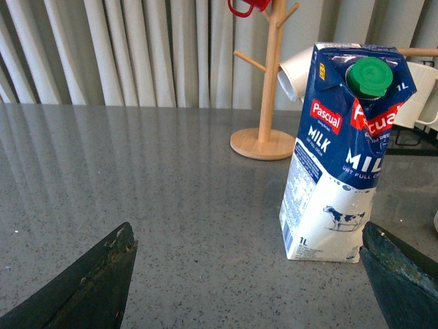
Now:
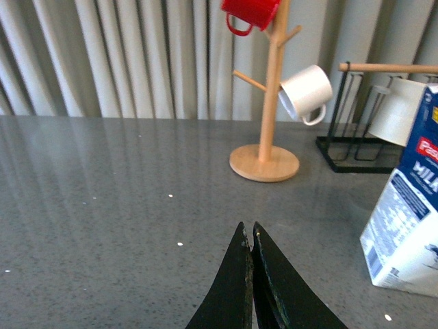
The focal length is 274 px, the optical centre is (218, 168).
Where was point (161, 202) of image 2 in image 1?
[163, 176]
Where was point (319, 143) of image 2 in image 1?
hidden
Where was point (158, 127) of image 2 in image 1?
[160, 114]
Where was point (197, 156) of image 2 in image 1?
[198, 139]
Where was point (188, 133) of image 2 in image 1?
[190, 120]
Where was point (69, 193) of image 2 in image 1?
[74, 168]
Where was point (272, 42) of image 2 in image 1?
[271, 23]
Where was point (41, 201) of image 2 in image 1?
[47, 174]
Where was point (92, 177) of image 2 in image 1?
[96, 155]
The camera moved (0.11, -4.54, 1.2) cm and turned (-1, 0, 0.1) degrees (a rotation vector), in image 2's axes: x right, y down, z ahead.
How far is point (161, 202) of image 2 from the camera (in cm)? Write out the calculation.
Same point in image 1: (163, 176)
Lens distortion: small
Corrected for the turn = (163, 176) rotated by (1, 0, -0.1) degrees = (163, 171)
Disparity in y = 171 − 202 = -31 px
Pixels from centre = 171 − 168 = 3 px
Depth = (focal length × move down − pixels from centre × move ahead) / disparity = (274 × (-4.54) − 3 × 1.2) / (-31) = (-1243.96 − 3.6) / (-31) = -1247.56 / (-31) = 40.2 cm
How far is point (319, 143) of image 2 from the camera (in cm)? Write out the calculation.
Same point in image 1: hidden, so can't triangulate
Estimated depth ≈ 57.4 cm
